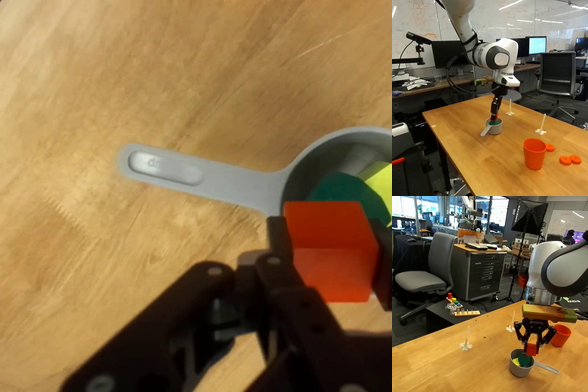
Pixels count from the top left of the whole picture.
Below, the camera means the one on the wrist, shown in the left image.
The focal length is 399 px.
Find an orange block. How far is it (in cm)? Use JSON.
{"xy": [335, 250], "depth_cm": 14.4}
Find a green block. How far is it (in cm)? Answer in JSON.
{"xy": [346, 188], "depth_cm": 20.4}
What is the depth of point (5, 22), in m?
0.256
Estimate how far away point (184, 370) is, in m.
0.100
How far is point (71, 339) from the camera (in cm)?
28.2
